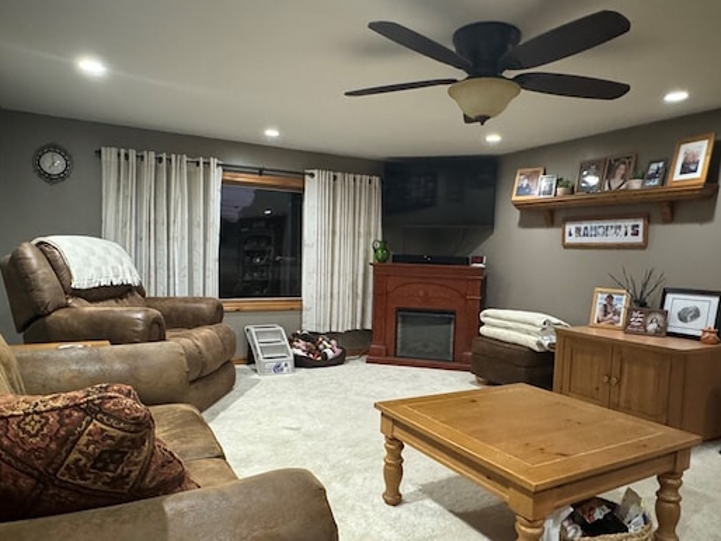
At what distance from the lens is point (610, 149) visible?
395cm

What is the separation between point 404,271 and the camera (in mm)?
5046

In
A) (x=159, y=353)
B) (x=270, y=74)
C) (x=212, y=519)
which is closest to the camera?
(x=212, y=519)

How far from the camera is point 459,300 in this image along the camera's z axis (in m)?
4.89

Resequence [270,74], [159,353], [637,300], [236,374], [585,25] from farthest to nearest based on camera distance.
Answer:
[236,374], [637,300], [270,74], [159,353], [585,25]

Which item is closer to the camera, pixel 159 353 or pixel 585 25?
pixel 585 25

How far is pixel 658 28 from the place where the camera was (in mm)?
2173

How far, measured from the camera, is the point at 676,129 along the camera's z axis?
3480 mm

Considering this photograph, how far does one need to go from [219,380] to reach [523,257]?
302 cm

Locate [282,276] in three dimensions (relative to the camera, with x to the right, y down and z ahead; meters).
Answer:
(-0.81, 0.07, 5.21)

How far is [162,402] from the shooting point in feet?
6.73

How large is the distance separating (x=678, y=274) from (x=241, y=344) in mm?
3795

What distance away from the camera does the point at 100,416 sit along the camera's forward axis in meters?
0.79

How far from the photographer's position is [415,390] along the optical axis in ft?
13.3

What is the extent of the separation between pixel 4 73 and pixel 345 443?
303 centimetres

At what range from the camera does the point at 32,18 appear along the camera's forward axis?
2369 mm

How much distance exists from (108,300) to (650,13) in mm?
3632

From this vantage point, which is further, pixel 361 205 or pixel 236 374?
pixel 361 205

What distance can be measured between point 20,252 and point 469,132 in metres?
3.30

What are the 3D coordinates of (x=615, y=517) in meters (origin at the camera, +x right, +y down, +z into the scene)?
(0.97, 0.94, 1.81)

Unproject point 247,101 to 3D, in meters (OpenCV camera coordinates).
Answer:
(-0.77, -1.16, 3.48)

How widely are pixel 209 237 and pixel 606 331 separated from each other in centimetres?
349

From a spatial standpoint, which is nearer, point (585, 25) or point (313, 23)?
point (585, 25)
